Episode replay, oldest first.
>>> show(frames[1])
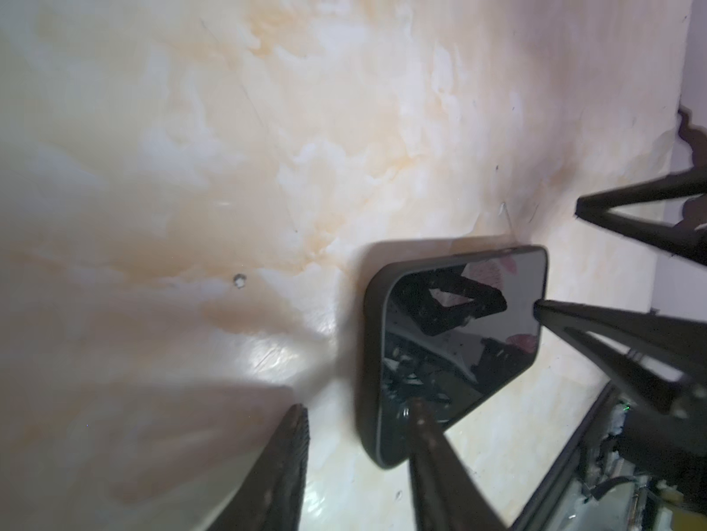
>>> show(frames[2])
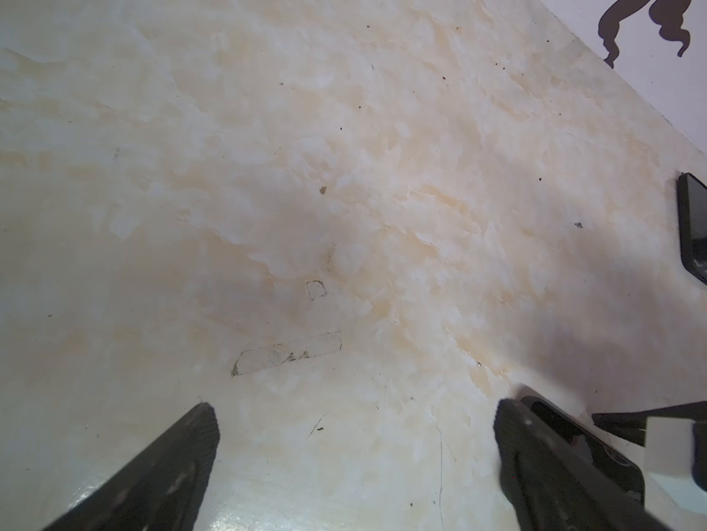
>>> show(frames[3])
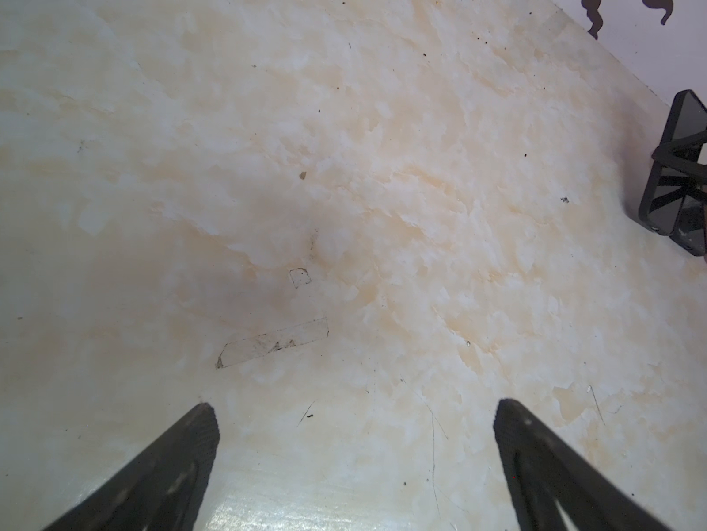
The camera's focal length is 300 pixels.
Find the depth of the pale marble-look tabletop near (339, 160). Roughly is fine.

226 mm

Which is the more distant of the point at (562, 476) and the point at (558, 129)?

The point at (558, 129)

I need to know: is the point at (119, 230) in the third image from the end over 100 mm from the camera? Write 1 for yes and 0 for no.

0

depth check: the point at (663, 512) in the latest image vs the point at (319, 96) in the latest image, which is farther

The point at (663, 512) in the latest image

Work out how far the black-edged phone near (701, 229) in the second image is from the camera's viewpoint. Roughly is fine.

405 mm

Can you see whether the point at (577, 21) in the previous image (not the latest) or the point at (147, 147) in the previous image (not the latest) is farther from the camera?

The point at (577, 21) in the previous image (not the latest)

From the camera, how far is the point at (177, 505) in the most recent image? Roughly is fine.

81 mm

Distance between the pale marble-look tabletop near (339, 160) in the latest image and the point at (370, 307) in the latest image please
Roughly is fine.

107 mm

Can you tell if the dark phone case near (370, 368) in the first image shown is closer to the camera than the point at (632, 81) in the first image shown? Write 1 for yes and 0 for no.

1

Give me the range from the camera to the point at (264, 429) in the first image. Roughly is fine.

94 mm

